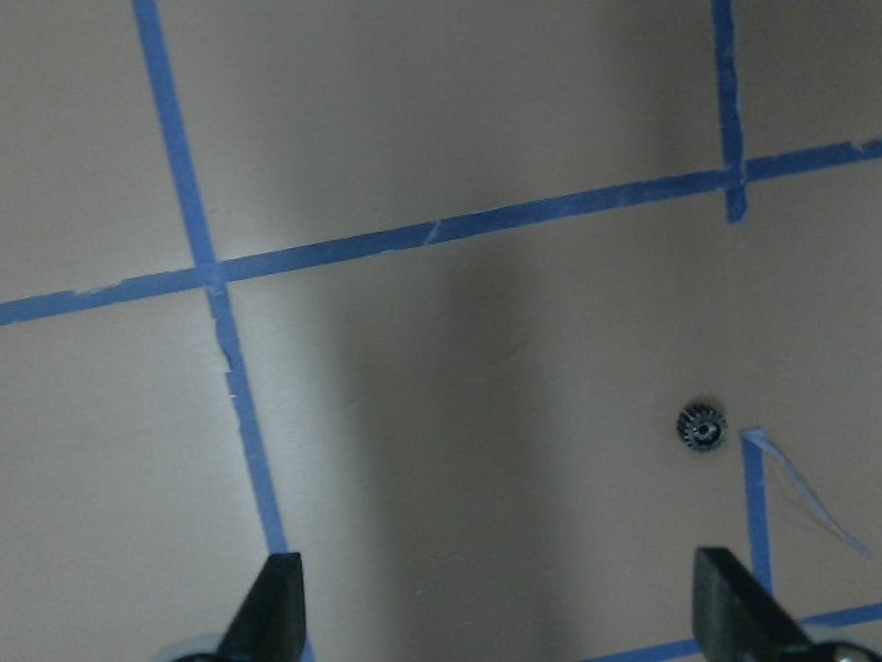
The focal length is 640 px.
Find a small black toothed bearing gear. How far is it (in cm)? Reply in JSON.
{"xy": [703, 426], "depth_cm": 31.2}
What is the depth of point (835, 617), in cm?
33.9
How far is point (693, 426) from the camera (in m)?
0.310
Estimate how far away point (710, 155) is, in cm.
28.9
